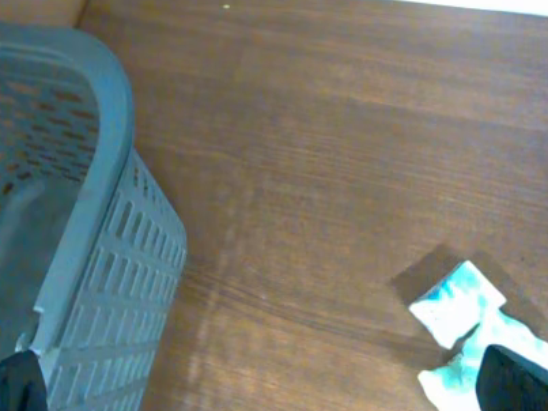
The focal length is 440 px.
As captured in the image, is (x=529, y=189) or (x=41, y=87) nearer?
(x=41, y=87)

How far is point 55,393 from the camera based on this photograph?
0.243 metres

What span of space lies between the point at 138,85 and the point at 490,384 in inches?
22.65

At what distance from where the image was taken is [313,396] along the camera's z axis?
440mm

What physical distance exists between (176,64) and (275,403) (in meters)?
0.432

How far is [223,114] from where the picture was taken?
552 mm

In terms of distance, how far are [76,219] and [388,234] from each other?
34.6 centimetres

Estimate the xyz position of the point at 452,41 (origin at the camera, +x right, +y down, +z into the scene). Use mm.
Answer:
(215, -198, 543)

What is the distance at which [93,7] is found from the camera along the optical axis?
63.4 centimetres

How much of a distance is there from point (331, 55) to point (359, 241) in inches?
9.47

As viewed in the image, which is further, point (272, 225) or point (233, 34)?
point (233, 34)

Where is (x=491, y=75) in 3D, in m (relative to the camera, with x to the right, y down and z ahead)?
(0.253, -0.151, 0.523)

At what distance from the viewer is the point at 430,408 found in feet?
1.391

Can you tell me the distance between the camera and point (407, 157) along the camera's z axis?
505 millimetres

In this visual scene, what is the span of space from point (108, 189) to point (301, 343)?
301mm

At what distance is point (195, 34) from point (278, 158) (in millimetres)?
218

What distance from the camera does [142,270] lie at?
1.125 feet

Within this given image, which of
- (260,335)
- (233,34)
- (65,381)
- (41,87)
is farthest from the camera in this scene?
(233,34)

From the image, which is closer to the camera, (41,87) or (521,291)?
(41,87)

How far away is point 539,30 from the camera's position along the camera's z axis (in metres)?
0.532

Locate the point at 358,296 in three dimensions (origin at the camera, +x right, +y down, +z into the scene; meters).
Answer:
(0.088, 0.095, 0.465)

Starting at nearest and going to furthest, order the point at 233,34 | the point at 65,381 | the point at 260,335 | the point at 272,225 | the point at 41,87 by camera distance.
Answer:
the point at 65,381 → the point at 41,87 → the point at 260,335 → the point at 272,225 → the point at 233,34

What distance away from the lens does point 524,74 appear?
1.699 ft
